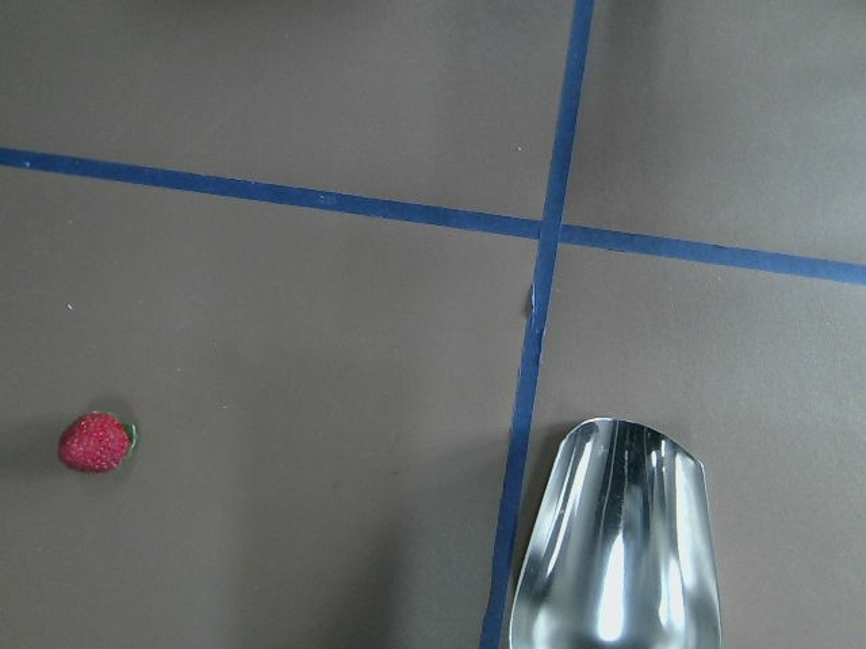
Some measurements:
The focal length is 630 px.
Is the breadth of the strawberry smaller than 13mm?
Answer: No
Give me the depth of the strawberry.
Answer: Approximately 314mm
